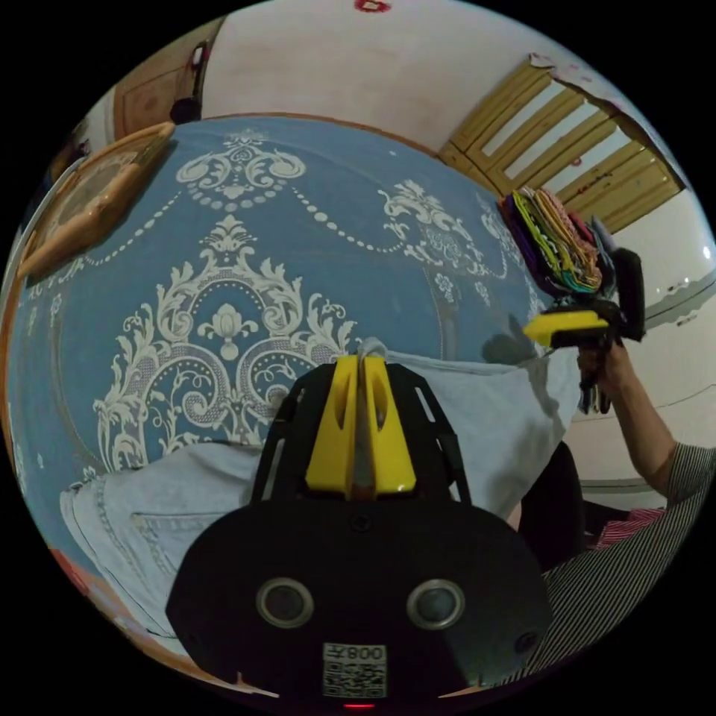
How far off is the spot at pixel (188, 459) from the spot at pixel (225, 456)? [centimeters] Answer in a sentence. The straight-line distance between the spot at pixel (225, 456) and the spot at pixel (188, 459) is 4.5 cm.
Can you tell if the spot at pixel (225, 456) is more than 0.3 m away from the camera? no
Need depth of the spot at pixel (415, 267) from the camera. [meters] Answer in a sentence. In camera coordinates, the spot at pixel (415, 267) has a depth of 0.355 m.
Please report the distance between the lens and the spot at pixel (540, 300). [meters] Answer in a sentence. Seen from the camera, the spot at pixel (540, 300) lies at a depth of 0.595 m.
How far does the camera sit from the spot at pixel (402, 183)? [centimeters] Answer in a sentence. The spot at pixel (402, 183) has a depth from the camera of 41.9 cm.
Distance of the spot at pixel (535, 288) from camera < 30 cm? no
